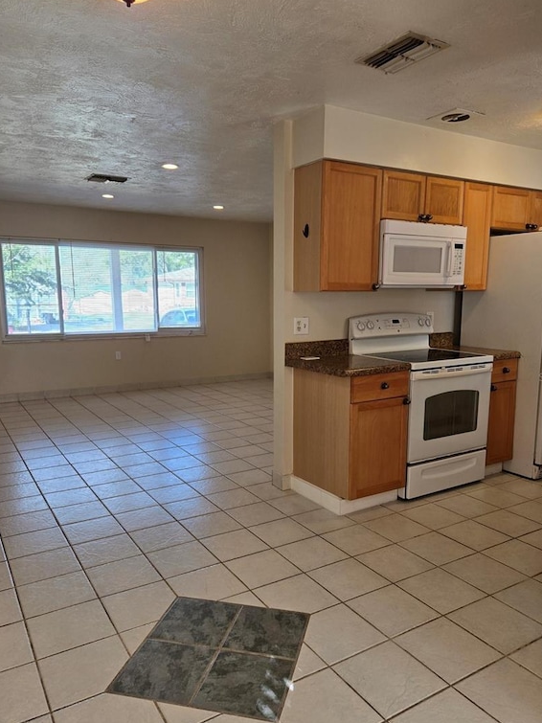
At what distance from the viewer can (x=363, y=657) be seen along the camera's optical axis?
187cm

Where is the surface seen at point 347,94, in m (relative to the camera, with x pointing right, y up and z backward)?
(0.41, 1.43, -2.81)

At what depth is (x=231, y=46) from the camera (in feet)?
7.35

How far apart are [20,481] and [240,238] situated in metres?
5.10

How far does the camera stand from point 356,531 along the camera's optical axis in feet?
9.47

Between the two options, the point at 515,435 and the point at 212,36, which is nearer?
the point at 212,36

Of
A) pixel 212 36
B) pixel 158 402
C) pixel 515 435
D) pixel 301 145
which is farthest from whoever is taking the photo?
pixel 158 402

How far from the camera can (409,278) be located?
11.2 ft

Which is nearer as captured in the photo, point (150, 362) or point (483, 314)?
point (483, 314)

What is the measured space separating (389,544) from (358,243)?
179 cm

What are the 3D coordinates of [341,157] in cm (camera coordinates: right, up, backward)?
(42, 120, -307)

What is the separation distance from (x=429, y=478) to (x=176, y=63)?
2757 mm

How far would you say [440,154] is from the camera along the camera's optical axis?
3.50m

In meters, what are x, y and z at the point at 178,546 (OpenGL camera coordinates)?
(-0.49, -0.99, -2.74)

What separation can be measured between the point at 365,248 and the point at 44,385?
16.1 ft

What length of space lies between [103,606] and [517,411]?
10.1ft

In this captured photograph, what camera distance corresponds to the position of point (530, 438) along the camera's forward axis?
368 cm

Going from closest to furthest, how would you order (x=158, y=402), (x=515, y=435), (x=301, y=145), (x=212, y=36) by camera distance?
(x=212, y=36) < (x=301, y=145) < (x=515, y=435) < (x=158, y=402)

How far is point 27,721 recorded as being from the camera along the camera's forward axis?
1.61 metres

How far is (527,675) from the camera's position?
1.77 meters

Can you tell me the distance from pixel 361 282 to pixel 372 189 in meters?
0.58

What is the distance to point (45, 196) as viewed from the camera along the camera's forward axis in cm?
587
